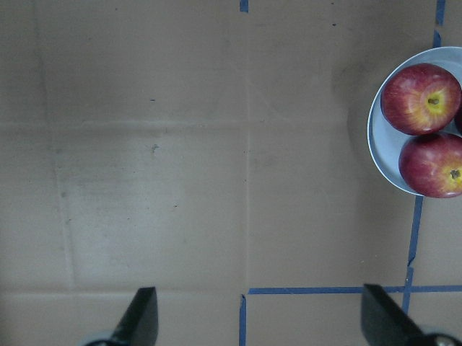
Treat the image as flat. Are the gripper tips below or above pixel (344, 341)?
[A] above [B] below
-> A
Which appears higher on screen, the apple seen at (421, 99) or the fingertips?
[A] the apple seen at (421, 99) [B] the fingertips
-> A
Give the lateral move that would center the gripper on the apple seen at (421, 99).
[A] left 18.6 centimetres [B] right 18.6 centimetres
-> B
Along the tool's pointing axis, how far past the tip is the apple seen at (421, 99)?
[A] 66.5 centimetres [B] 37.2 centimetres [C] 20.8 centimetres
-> C
